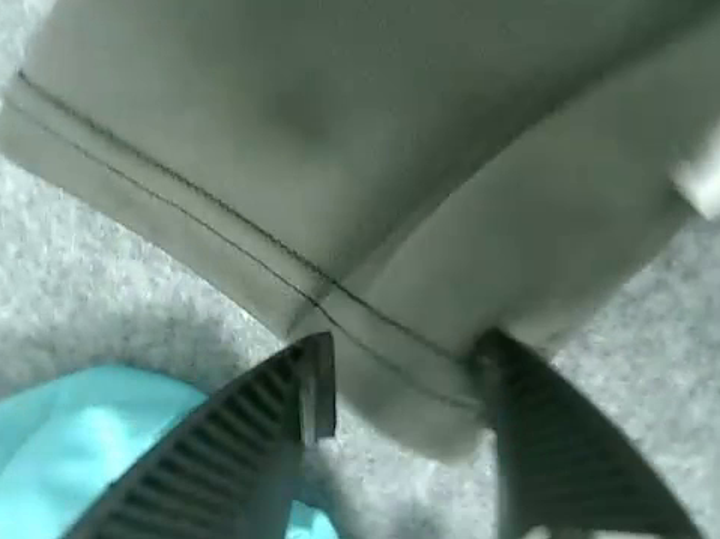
**Question:** Depth estimate for the spot at pixel (157, 512), please.
**Answer:** roughly 0.088 metres

**Question:** What distance separates the spot at pixel (62, 137) from the camera?
**Answer:** roughly 0.170 metres

**Question:** What's the range from the camera to the spot at pixel (81, 161)?
**Answer:** roughly 0.171 metres

**Question:** For this image, determine the depth of the spot at pixel (209, 237).
**Answer:** roughly 0.169 metres

**Question:** Report the depth value at the spot at pixel (197, 45).
**Answer:** roughly 0.155 metres

**Question:** How far is the spot at pixel (92, 8) located from the spot at pixel (209, 237)?
**Answer:** roughly 0.060 metres

